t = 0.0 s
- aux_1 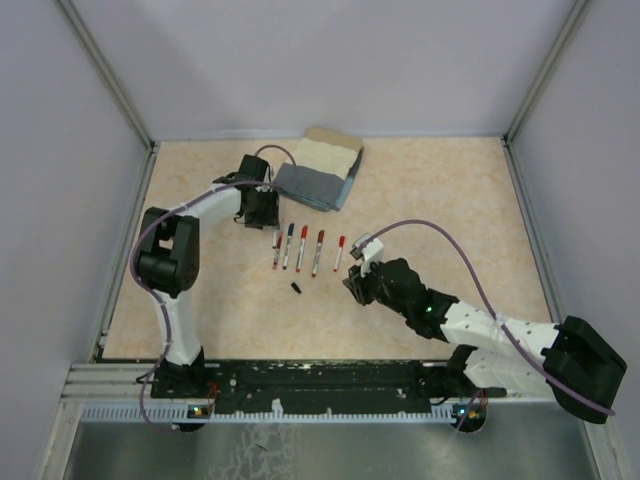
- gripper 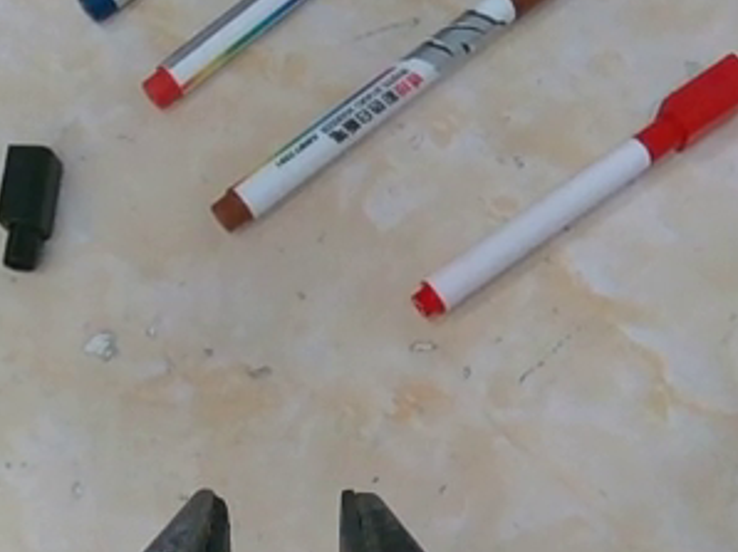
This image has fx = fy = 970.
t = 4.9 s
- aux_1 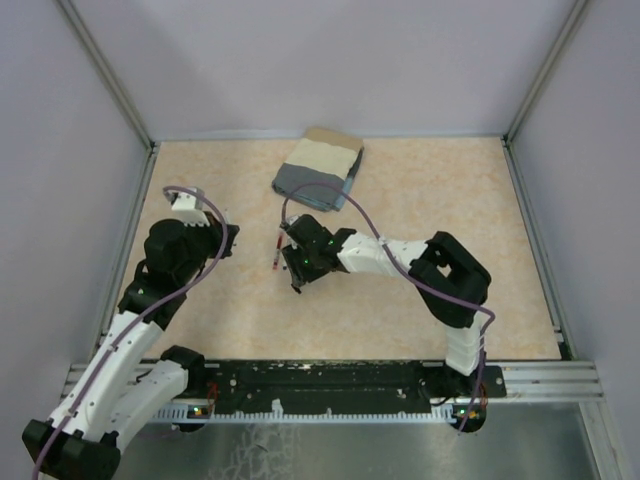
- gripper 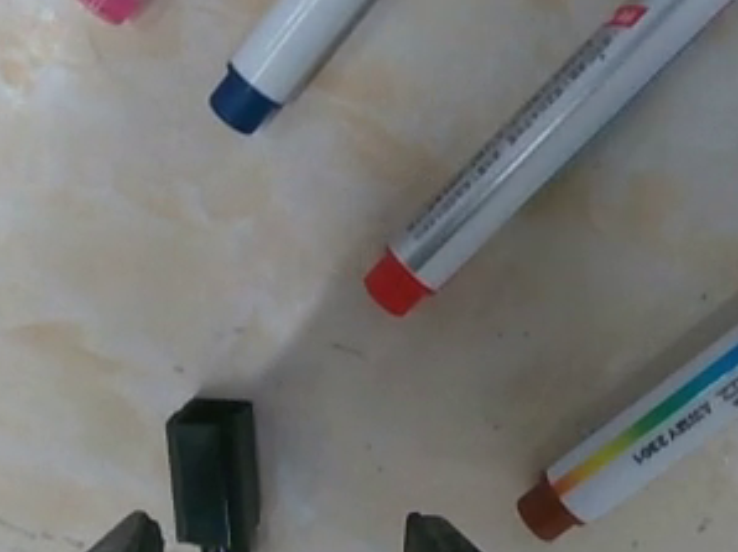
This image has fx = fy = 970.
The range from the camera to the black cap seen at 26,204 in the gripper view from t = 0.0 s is 0.258 metres.
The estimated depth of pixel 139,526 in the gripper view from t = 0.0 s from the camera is 0.237 metres.
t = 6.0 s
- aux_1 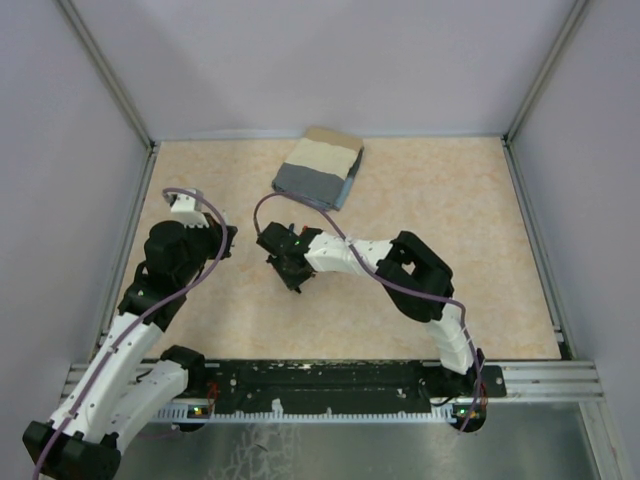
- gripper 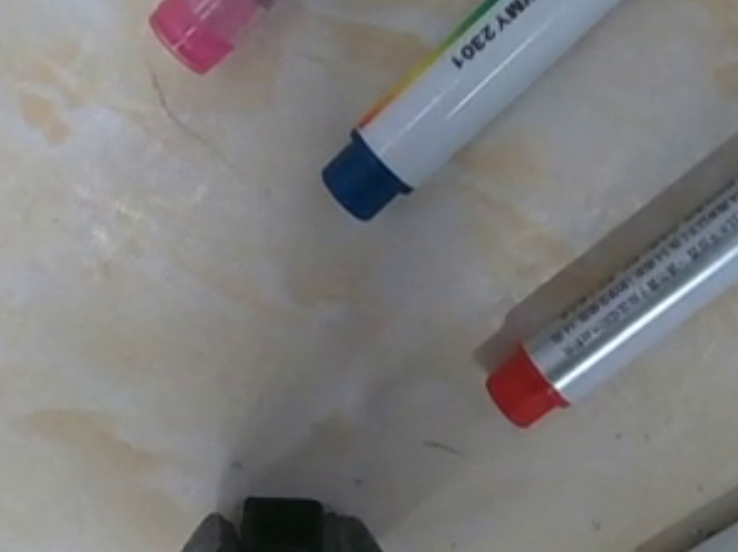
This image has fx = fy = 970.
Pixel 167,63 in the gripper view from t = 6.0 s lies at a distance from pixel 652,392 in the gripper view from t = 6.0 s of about 0.079 metres.
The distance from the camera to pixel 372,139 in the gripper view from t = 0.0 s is 0.274 metres.
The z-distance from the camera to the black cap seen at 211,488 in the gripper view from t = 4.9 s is 0.159 metres.
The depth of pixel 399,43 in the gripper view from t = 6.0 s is 0.121 metres.
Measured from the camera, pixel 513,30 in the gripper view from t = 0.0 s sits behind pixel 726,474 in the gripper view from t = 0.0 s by 0.049 metres.
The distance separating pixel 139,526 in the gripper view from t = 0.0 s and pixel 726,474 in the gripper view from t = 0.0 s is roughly 0.145 metres.
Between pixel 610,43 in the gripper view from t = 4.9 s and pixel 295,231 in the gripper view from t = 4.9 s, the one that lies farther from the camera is pixel 295,231 in the gripper view from t = 4.9 s.
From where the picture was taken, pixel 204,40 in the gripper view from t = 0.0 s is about 0.276 metres away.
